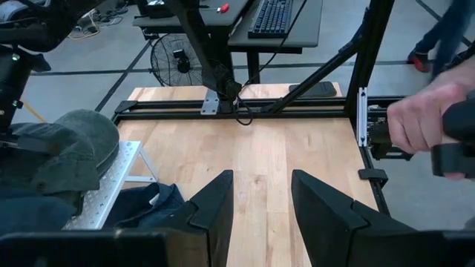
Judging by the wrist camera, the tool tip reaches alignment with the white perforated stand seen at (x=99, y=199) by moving down.
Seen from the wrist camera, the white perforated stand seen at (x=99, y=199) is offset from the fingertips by 260 mm to the left.
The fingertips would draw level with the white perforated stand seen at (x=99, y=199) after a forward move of 263 mm.
